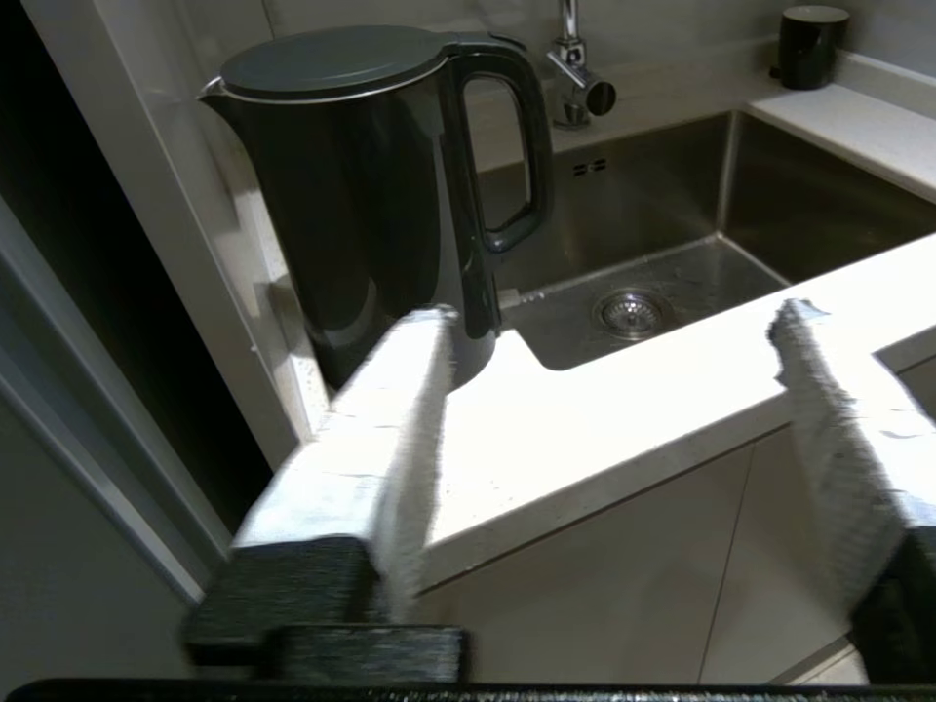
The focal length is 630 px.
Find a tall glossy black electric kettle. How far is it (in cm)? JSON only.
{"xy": [336, 98], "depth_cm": 31.7}
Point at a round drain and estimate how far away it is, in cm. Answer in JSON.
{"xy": [631, 308], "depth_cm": 91.7}
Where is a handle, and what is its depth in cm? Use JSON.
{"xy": [488, 57], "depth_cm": 37.7}
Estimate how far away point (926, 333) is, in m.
0.51
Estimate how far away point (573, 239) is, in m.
0.90
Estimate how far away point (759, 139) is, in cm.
88.8
